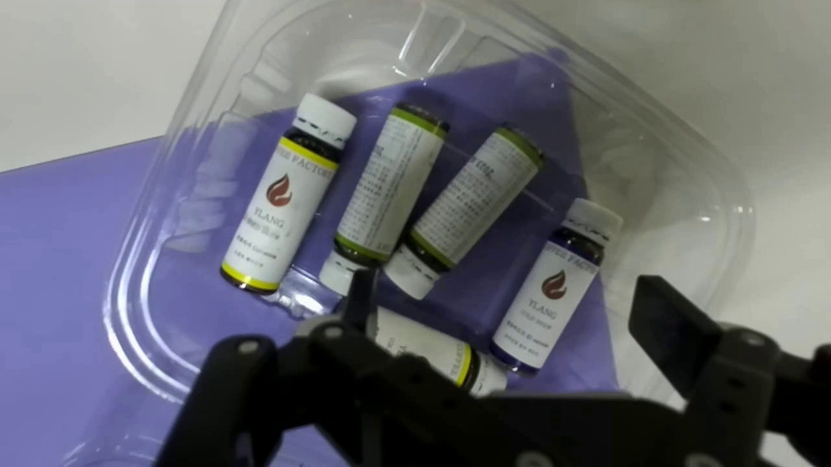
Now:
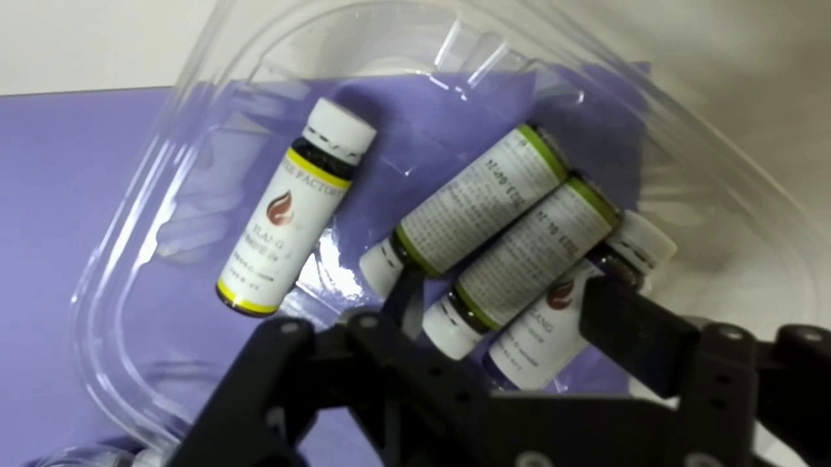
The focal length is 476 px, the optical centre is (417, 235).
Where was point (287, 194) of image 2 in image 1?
[284, 177]
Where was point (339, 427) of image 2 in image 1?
hidden
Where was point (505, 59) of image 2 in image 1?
[461, 41]
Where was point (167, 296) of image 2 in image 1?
[176, 286]
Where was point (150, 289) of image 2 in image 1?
[159, 281]
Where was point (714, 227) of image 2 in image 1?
[644, 173]
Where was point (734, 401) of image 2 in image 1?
on the gripper
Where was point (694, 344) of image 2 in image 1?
on the gripper
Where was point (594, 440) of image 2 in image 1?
on the gripper
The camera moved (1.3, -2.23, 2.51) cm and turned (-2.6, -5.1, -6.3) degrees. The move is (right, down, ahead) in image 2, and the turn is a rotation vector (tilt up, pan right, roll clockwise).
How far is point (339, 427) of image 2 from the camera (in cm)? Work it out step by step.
Same point in image 1: hidden, so can't triangulate
Depth ≈ 20.1 cm
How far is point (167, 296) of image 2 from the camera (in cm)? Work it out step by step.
Same point in image 1: (176, 286)
Lens distortion: small
With the camera's turn undone = (176, 286) rotated by (2.6, 5.1, 6.3) degrees = (225, 239)
Shift in x = 225 − 167 = 58 px
Pixels from centre = 225 − 417 = -192 px
Depth = (focal length × move right − pixels from centre × move ahead) / shift = (476 × 1.3 − (-192) × 2.51) / 58 = (618.8 − (-481.92)) / 58 = 1100.72 / 58 = 19.0 cm
